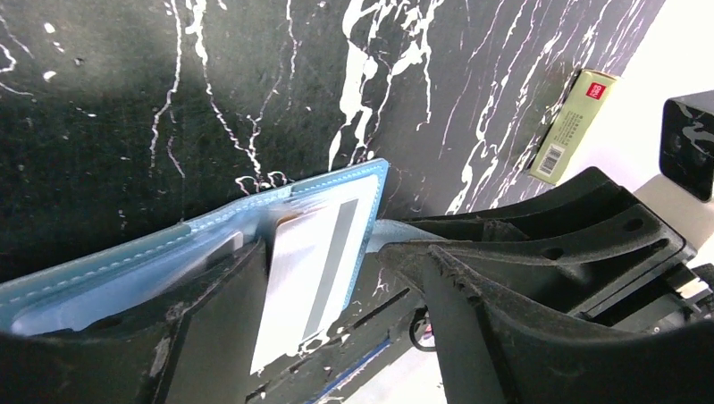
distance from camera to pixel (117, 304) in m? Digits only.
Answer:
0.11
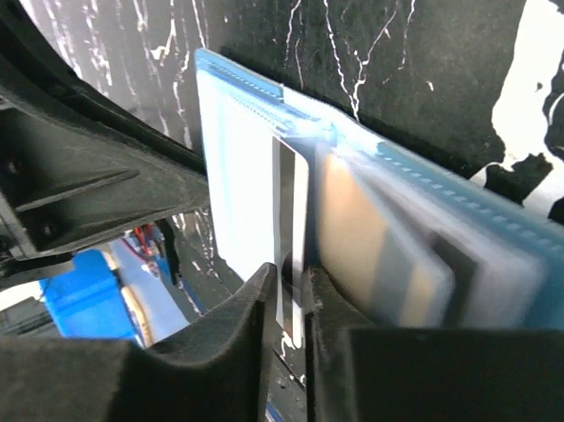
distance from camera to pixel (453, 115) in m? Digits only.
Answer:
0.09
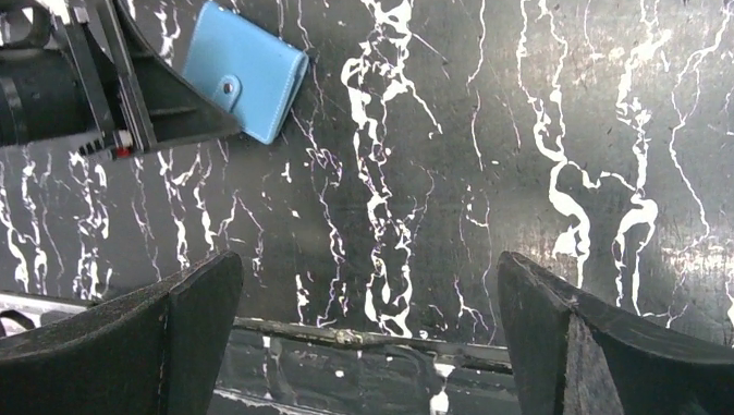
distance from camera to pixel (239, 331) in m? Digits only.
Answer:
0.45
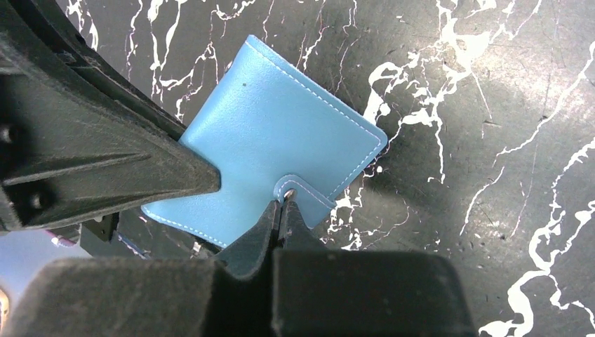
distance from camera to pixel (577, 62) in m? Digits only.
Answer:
0.17
